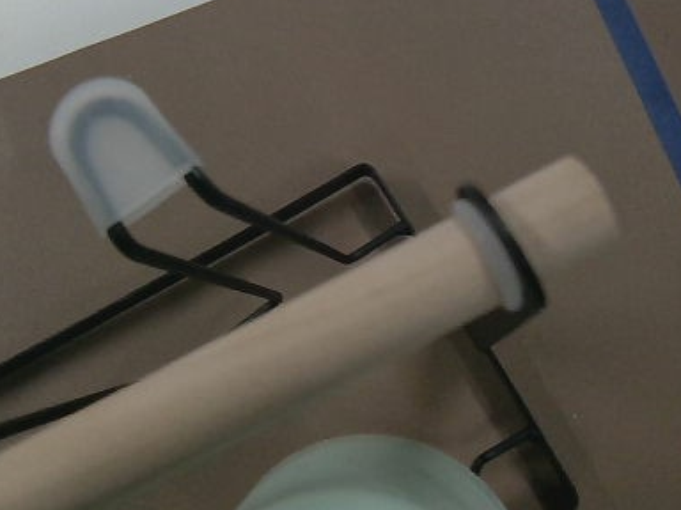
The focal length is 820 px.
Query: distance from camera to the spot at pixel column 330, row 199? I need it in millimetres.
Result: 302 mm.
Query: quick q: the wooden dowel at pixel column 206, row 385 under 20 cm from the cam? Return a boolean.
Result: True
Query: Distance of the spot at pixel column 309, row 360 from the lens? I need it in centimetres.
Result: 11.0 cm.
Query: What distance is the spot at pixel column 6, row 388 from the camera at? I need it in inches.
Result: 11.9 in.
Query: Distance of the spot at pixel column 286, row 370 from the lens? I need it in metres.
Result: 0.110 m.
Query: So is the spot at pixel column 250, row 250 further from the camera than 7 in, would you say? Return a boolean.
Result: True
